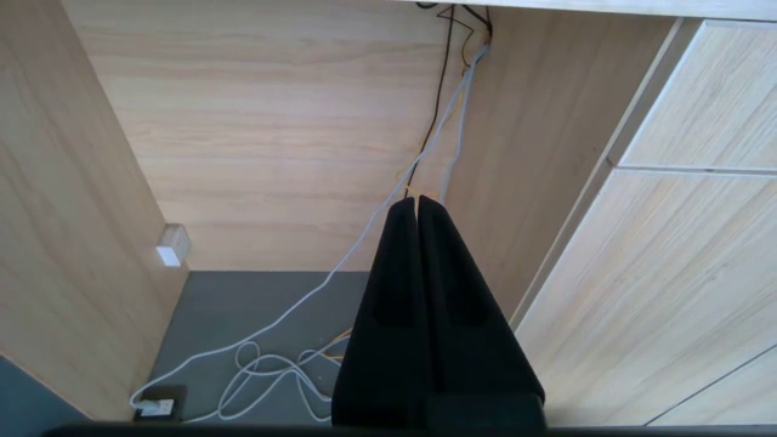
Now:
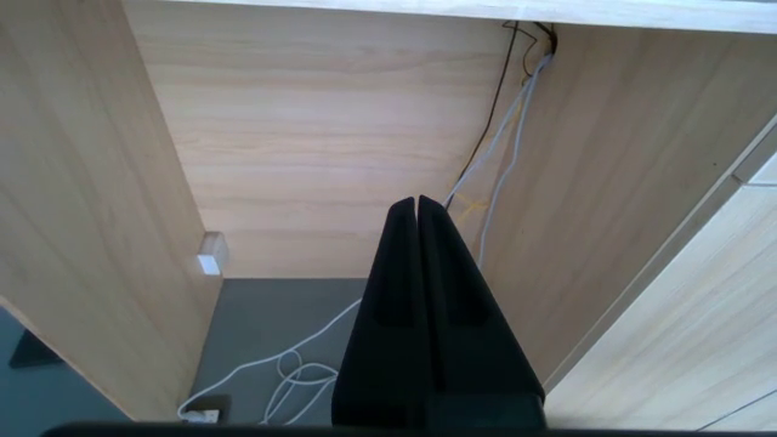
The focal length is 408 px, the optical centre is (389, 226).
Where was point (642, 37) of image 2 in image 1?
[548, 22]
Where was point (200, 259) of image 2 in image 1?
[159, 250]
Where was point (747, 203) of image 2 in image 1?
[627, 186]
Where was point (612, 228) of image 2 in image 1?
[527, 216]
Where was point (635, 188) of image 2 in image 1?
[542, 175]
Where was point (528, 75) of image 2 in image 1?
[467, 66]
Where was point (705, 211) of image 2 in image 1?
[591, 195]
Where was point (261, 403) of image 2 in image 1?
[217, 393]
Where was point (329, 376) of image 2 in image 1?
[286, 368]
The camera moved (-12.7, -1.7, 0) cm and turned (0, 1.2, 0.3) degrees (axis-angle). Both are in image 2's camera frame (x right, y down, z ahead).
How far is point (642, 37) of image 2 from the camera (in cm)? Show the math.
Match in image 1: (548, 22)
Lens distortion: small
Without the rotation = (548, 22) rotated by (0, -1.2, -0.3) degrees = (537, 23)
Disparity in x = 537 - 642 = -105 px
Pixels from centre = 537 - 389 = 148 px
Depth = (focal length · move right - pixels from centre · move ahead) / disparity = (408 · (-12.7) - 148 · 0) / (-105) = (-5181.6 - 0) / (-105) = -5181.6 / (-105) = 49.3 cm
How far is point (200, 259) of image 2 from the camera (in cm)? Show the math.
Match in image 1: (159, 250)
Lens distortion: small
Without the rotation = (159, 250) rotated by (0, -1.2, -0.3) degrees = (148, 252)
Disparity in x = 148 - 200 = -52 px
Pixels from centre = 148 - 389 = -241 px
Depth = (focal length · move right - pixels from centre · move ahead) / disparity = (408 · (-12.7) - (-241) · 0) / (-52) = (-5181.6 - 0) / (-52) = -5181.6 / (-52) = 99.6 cm
